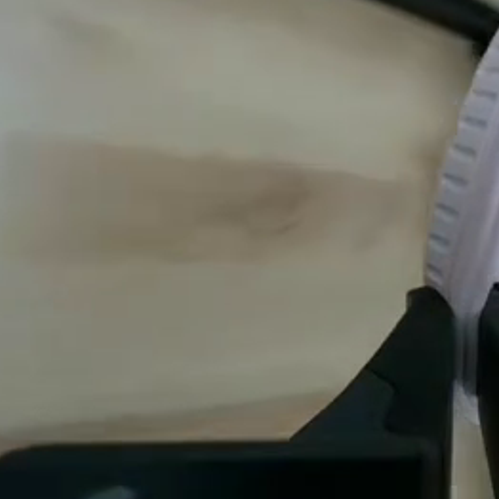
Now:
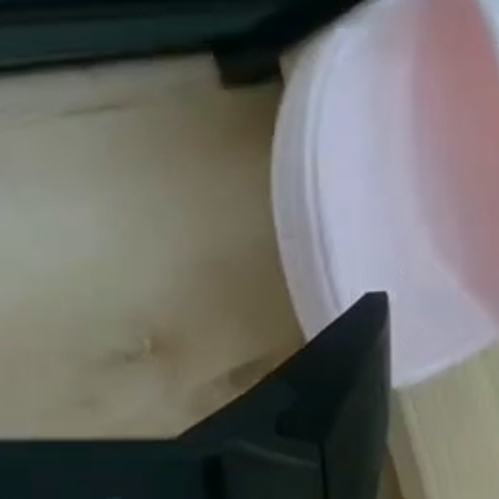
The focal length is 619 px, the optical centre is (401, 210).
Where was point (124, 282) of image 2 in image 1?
[418, 126]
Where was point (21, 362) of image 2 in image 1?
[385, 137]
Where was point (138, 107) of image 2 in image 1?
[436, 55]
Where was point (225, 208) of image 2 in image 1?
[453, 116]
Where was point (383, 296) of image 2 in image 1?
on the gripper
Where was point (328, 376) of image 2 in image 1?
on the gripper
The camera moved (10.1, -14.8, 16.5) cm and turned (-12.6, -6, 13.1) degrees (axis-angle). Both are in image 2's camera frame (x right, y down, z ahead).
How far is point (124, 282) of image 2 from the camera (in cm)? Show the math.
Same point in image 1: (418, 126)
Lens distortion: small
With the camera's turn undone = (418, 126) rotated by (12.6, 6, -13.1) degrees = (449, -29)
Disparity in x = 449 − 124 = 325 px
Pixels from centre = 449 − 401 = 48 px
Depth = (focal length × move right − pixels from centre × move ahead) / disparity = (619 × 10.1 − 48 × 16.5) / 325 = (6251.9 − 792) / 325 = 5459.9 / 325 = 16.8 cm
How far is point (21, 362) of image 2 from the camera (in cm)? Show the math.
Same point in image 1: (385, 137)
Lens distortion: small
With the camera's turn undone = (385, 137) rotated by (12.6, 6, -13.1) degrees = (417, -8)
Disparity in x = 417 − 21 = 396 px
Pixels from centre = 417 − 401 = 16 px
Depth = (focal length × move right − pixels from centre × move ahead) / disparity = (619 × 10.1 − 16 × 16.5) / 396 = (6251.9 − 264) / 396 = 5987.9 / 396 = 15.1 cm
